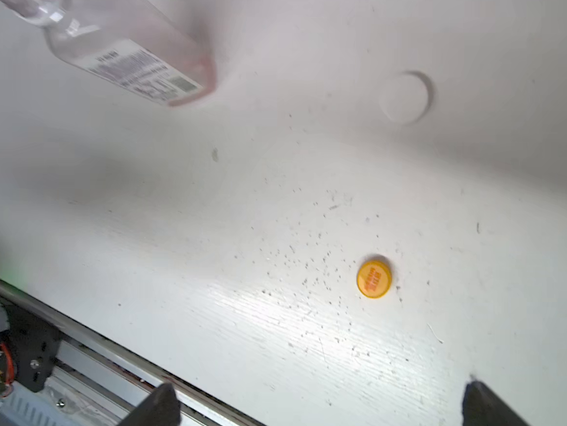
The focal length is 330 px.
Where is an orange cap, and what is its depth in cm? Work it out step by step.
Location: (373, 277)
Endpoints: (372, 260), (376, 297)
Size in pixels = √((376 - 372)² + (297 - 260)²) = 37 px
Real size ≈ 3.0 cm
Depth = focal length · real size / size in pixels = 330 · 3.0 / 37 = 26.8 cm
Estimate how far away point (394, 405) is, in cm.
28.4
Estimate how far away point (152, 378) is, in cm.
34.4
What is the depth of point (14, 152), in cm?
39.7
